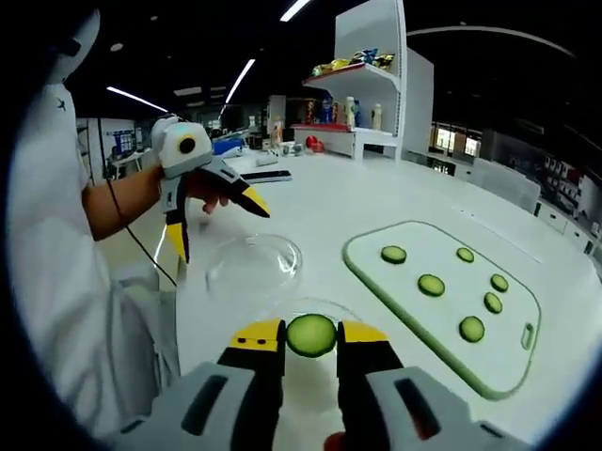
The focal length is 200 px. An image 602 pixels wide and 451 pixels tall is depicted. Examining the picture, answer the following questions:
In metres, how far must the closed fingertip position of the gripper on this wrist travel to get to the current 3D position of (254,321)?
0.072

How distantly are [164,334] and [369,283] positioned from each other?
11.46 inches

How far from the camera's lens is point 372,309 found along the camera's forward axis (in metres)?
0.170

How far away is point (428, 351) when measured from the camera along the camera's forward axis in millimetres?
122

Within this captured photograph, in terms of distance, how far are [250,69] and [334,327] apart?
5834 mm

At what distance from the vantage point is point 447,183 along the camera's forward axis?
662 mm

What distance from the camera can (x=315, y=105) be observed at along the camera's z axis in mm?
1238

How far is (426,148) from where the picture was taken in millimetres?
2733

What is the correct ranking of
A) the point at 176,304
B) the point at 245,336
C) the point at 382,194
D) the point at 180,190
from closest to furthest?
the point at 245,336 → the point at 176,304 → the point at 180,190 → the point at 382,194

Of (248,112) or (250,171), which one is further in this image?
(248,112)

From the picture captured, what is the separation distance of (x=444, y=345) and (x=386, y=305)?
0.238 feet

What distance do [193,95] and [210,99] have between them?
0.608m

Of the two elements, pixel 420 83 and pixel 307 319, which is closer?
pixel 307 319

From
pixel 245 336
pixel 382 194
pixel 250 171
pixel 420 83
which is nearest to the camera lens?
pixel 245 336

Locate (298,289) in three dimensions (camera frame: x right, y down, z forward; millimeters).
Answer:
(-12, 63, 193)

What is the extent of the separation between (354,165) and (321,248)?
2.003 feet

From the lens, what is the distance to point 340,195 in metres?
0.439

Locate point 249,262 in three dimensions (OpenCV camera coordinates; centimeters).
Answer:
(-7.3, 4.2, 22.8)

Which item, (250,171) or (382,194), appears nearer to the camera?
(382,194)

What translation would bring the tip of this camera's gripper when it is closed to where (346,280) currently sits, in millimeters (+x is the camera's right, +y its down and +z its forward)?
(27, 2, 79)

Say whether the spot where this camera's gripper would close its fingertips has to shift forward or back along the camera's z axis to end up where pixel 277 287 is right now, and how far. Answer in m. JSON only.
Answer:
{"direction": "forward", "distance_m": 0.068}

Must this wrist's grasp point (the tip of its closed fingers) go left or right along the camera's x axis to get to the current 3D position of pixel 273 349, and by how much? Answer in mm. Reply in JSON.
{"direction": "left", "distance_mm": 28}

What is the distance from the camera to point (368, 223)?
1.060 ft

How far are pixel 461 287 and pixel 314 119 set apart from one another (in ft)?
4.537

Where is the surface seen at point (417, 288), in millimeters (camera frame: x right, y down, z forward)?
(112, 65, 183)

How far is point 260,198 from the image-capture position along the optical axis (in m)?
0.249

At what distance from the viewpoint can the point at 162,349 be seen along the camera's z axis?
17.3cm
